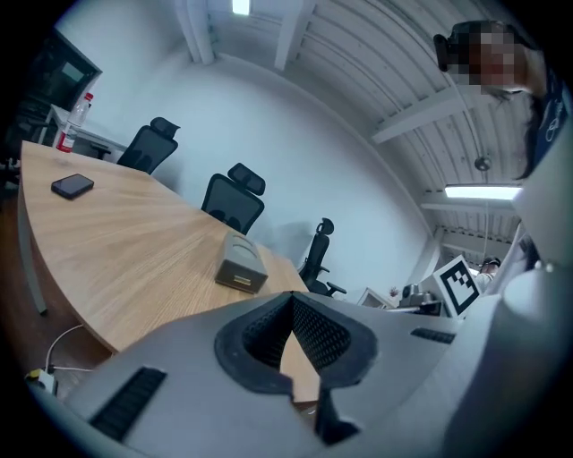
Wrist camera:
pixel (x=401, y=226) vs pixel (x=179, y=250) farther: pixel (x=401, y=226)
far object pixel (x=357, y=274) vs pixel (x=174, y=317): pixel (x=357, y=274)
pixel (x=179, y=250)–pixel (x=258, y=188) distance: 0.98 m
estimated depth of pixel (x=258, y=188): 1.18 m
